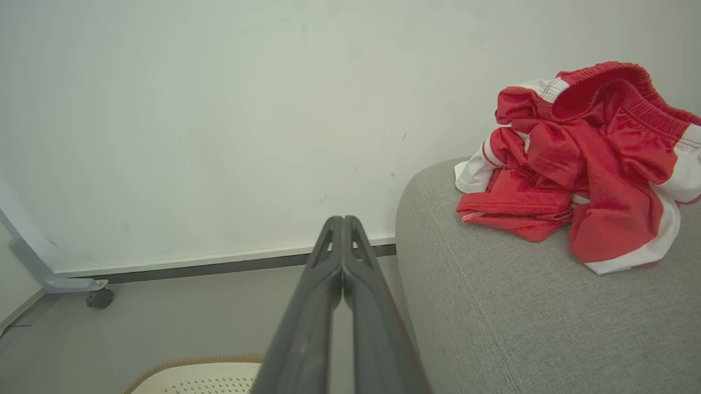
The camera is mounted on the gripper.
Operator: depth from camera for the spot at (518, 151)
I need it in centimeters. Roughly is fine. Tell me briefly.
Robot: Maybe 32 cm.
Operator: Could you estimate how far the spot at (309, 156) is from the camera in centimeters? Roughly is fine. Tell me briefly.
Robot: Roughly 68 cm.
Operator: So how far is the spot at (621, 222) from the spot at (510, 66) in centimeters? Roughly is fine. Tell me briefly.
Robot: About 48 cm, straight-line.
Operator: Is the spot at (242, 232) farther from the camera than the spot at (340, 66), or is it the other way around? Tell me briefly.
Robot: The spot at (242, 232) lies farther out.
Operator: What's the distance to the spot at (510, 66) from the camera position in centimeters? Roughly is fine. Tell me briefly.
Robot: Somewhere near 59 cm.
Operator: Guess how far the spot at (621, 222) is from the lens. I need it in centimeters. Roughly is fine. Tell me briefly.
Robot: 23 cm from the camera.
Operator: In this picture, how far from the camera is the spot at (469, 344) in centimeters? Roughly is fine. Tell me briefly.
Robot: It's about 26 cm away.
